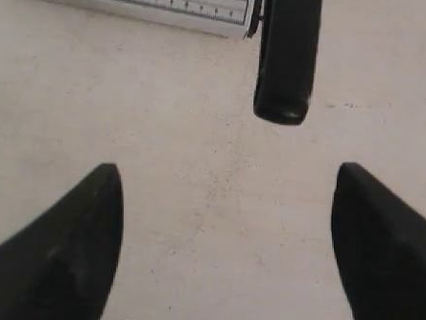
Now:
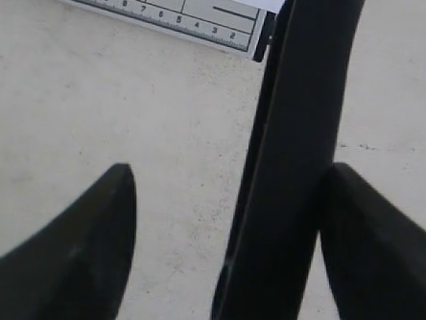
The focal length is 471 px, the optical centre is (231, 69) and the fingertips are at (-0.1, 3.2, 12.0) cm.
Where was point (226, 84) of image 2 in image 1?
[228, 64]
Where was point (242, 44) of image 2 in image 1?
[239, 19]
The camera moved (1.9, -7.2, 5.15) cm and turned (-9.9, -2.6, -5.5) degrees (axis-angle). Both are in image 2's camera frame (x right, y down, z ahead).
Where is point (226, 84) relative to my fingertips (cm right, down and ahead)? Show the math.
In image 1: (228, 64)
Lens distortion: small
With the camera's turn undone = (228, 64) rotated by (9.9, 2.6, 5.5) degrees = (254, -18)
Disparity in y = -18 − 84 = -102 px
Pixels from centre = -18 − 69 = -87 px
Depth = (focal length × move down − pixels from centre × move ahead) / disparity = (471 × (-7.2) − (-87) × 5.15) / (-102) = (-3391.2 − (-448.05)) / (-102) = -2943.15 / (-102) = 28.9 cm
Right of the camera = (x − centre x) × depth / focal length = (226 − 231) × 28.9 / 471 = -0.3 cm
Down from the camera = (y − centre y) × depth / focal length = (84 − 69) × 28.9 / 471 = 0.9 cm
Offset = (right, down, depth) − fingertips = (-0.3, 0.9, 28.9) − (-0.1, 3.2, 12.0) = (-0.2, -2.3, 16.9) cm
Is that point where the fingertips would close? no
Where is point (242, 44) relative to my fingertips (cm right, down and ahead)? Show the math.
In image 1: (239, 19)
Lens distortion: small
With the camera's turn undone = (239, 19) rotated by (9.9, 2.6, 5.5) degrees = (270, -64)
Disparity in y = -64 − 44 = -108 px
Pixels from centre = -64 − 69 = -133 px
Depth = (focal length × move down − pixels from centre × move ahead) / disparity = (471 × (-7.2) − (-133) × 5.15) / (-108) = (-3391.2 − (-684.95)) / (-108) = -2706.25 / (-108) = 25.1 cm
Right of the camera = (x − centre x) × depth / focal length = (242 − 231) × 25.1 / 471 = 0.6 cm
Down from the camera = (y − centre y) × depth / focal length = (44 − 69) × 25.1 / 471 = -1.3 cm
Offset = (right, down, depth) − fingertips = (0.6, -1.3, 25.1) − (-0.1, 3.2, 12.0) = (0.7, -4.5, 13.1) cm
Is that point where the fingertips would close? no
